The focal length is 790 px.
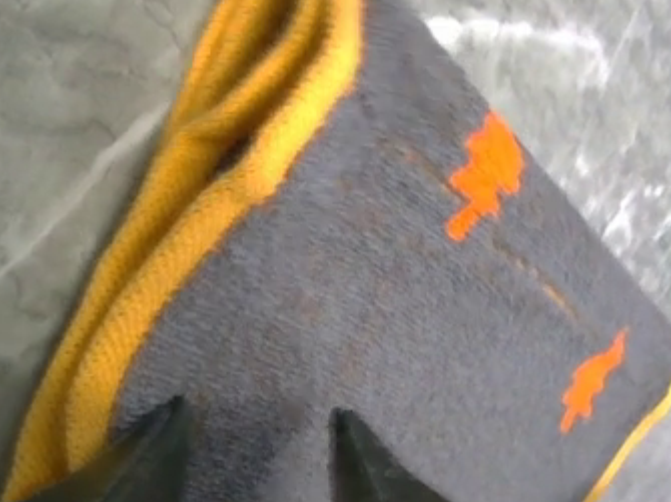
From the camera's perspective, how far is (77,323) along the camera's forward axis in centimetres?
12.7

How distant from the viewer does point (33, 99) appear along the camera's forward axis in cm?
11.7

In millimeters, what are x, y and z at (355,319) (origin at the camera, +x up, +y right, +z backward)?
(-15, 4, -169)

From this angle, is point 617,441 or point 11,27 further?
point 617,441

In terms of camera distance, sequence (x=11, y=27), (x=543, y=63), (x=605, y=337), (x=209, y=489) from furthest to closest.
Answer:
(x=605, y=337) > (x=543, y=63) > (x=209, y=489) > (x=11, y=27)

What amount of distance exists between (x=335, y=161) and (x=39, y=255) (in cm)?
5.9

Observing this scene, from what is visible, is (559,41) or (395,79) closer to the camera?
(395,79)

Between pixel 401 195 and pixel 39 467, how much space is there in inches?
3.55

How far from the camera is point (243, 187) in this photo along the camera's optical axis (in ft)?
0.416

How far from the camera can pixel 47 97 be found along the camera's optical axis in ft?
0.390

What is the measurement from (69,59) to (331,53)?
0.135 ft

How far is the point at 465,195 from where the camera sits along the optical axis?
18.4 cm

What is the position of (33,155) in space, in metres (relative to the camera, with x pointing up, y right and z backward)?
(0.015, -0.046, -0.119)

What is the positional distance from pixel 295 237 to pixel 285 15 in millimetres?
40

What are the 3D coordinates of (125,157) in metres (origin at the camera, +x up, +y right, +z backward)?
(0.016, -0.035, -0.131)

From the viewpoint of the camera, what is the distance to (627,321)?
284 millimetres

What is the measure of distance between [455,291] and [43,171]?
0.106m

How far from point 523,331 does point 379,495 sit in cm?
13.7

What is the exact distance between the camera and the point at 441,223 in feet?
0.593

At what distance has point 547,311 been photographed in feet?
0.756

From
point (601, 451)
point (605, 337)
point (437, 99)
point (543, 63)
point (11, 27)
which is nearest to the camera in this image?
point (11, 27)

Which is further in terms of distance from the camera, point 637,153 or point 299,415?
point 637,153

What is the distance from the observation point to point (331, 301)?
162 mm
